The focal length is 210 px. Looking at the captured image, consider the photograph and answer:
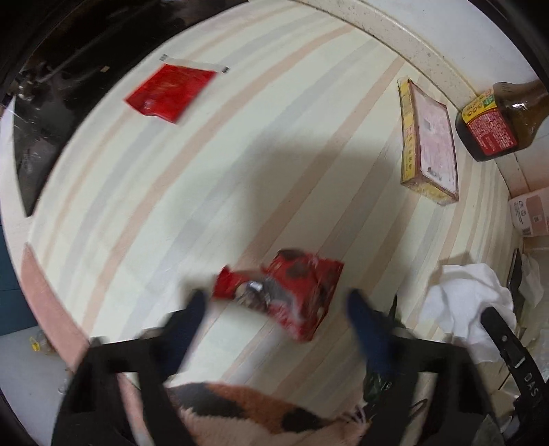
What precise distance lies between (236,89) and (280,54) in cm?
7.6

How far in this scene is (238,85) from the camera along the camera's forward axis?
159 millimetres

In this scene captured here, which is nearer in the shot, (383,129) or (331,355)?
(331,355)

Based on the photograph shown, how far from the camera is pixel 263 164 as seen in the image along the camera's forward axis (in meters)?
0.157

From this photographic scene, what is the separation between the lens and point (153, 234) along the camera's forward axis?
14.5 centimetres

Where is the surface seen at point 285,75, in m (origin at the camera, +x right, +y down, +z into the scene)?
(0.011, -0.155, 0.163)

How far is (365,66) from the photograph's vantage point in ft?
0.586

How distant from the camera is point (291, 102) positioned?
0.161m

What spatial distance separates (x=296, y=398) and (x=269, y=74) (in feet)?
1.012

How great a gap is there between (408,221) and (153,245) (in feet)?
0.730

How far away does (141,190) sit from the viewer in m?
0.146

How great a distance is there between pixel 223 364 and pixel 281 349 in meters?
0.050

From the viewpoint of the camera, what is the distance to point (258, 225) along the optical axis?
15.3cm

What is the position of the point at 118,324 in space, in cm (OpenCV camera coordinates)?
(-14.1, 8.2, 13.5)

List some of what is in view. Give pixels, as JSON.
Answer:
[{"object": "crumpled red wrapper", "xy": [284, 294]}, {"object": "black stovetop", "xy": [51, 85]}, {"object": "flat red sachet", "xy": [168, 91]}, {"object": "yellow-and-pink box", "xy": [428, 137]}, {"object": "pink carton", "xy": [529, 213]}, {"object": "striped counter", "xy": [240, 154]}]

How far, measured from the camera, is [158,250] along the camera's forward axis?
145 mm

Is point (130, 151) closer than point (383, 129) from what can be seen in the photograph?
Yes
